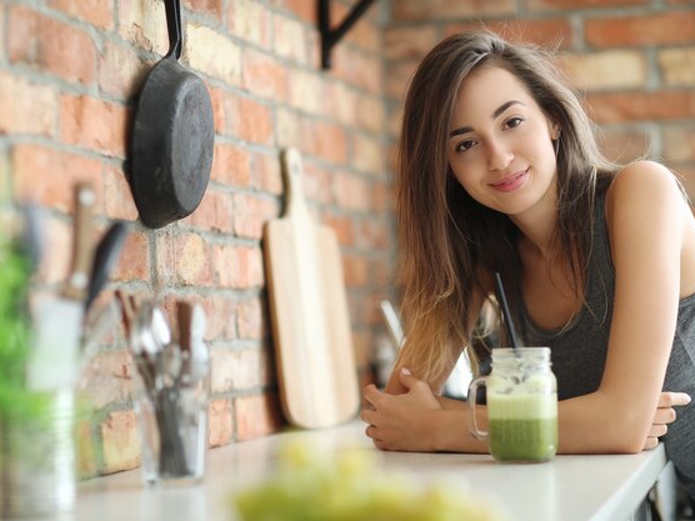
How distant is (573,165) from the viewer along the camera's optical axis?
180cm

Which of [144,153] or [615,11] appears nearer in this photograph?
[144,153]

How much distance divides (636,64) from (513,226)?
3.04ft

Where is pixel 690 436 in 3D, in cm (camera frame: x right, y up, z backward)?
(54, -28, -172)

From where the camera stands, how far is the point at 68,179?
1343 millimetres

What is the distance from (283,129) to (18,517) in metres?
1.24

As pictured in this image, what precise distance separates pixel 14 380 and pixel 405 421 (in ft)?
2.53

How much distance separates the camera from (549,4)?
2.72 metres

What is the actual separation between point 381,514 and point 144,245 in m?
0.92

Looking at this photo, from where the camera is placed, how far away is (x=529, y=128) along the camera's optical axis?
1689 mm

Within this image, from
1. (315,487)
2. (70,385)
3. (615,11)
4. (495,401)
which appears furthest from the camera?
(615,11)

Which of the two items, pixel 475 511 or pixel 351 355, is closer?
pixel 475 511

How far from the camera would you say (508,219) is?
6.53ft

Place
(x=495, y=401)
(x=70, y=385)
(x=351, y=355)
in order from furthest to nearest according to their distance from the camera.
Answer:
(x=351, y=355)
(x=495, y=401)
(x=70, y=385)

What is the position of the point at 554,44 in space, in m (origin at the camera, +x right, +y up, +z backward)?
(0.51, 0.54, -2.69)

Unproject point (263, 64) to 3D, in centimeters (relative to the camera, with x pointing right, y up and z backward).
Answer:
(-16, 37, -202)

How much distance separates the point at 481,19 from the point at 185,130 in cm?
137

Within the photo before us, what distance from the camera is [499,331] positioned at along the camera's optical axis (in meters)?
2.00

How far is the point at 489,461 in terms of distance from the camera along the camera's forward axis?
144 cm

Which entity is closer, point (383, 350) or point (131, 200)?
point (131, 200)

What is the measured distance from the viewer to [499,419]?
54.3 inches

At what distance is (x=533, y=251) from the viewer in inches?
77.0

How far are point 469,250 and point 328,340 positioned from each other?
1.16 ft
